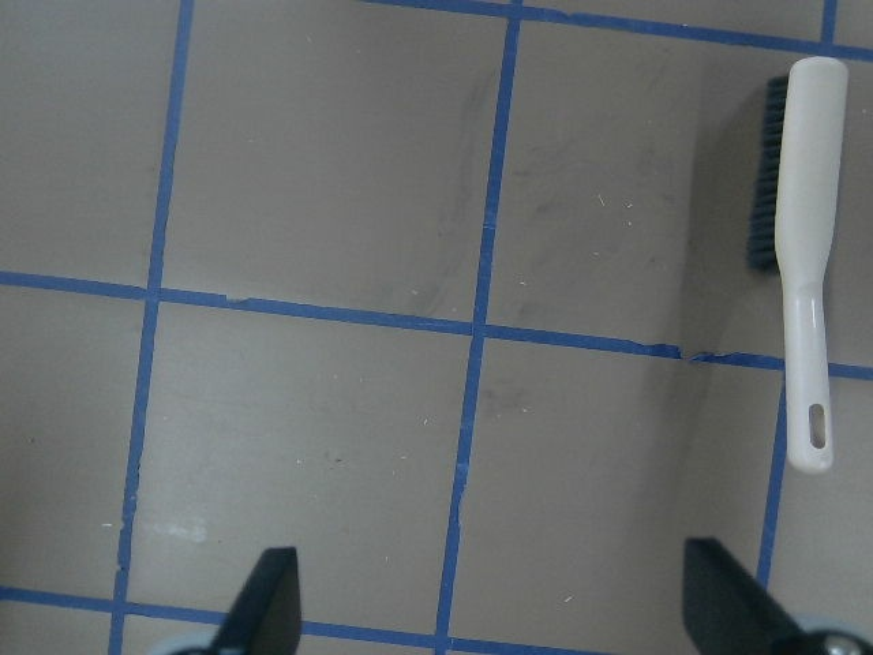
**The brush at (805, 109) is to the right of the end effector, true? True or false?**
True.

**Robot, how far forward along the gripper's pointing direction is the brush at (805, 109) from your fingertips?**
28.2 centimeters.

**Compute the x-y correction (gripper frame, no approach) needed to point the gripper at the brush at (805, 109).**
22.9 centimeters to the right / 17.6 centimeters up.

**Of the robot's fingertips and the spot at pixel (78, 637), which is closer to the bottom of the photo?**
The spot at pixel (78, 637).

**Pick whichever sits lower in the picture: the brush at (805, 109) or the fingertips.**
The fingertips.

